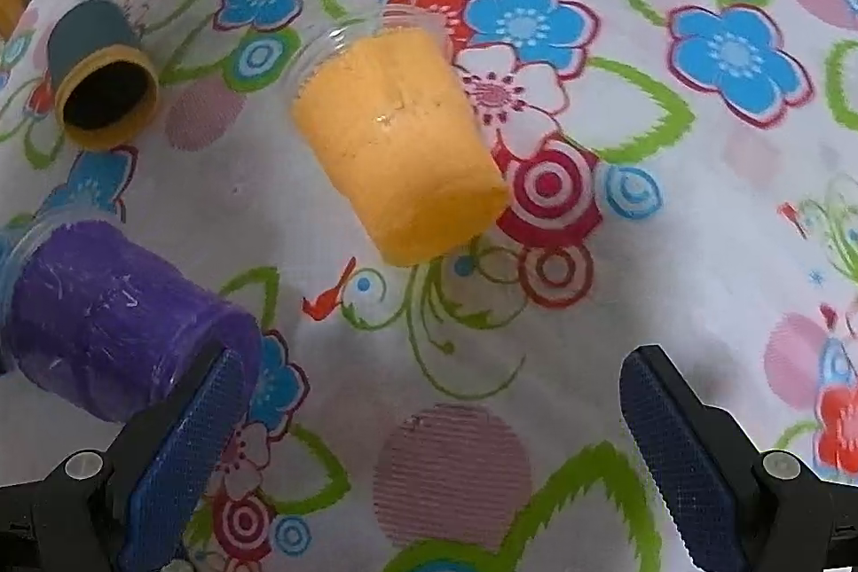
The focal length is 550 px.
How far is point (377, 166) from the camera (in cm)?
18.6
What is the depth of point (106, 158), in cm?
29.3
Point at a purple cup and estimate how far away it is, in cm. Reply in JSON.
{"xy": [97, 321], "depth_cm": 14.0}
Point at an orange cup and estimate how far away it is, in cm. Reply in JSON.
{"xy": [382, 109], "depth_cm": 18.7}
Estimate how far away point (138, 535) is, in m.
0.06
